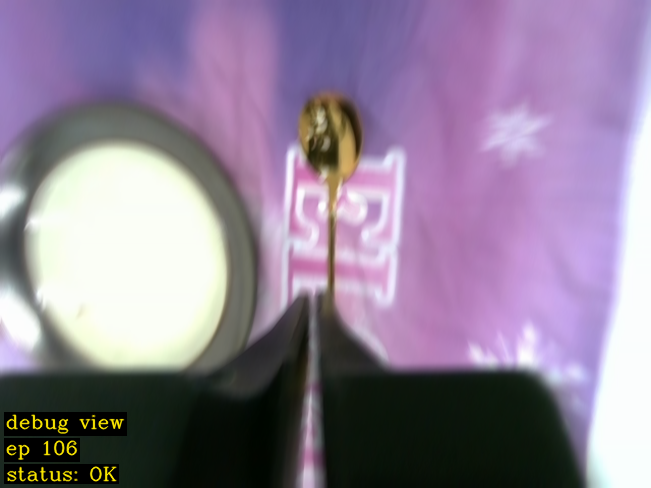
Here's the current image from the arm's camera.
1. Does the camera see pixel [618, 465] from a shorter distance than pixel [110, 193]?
Yes.
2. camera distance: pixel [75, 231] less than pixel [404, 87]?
No.
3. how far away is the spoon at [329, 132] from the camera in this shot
25.7 cm.
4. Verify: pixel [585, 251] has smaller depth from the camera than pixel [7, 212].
Yes.
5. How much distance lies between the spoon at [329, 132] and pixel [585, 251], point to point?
17.3 cm.
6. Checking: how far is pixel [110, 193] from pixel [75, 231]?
4.7 cm.
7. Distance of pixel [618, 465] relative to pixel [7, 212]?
47.3 cm.
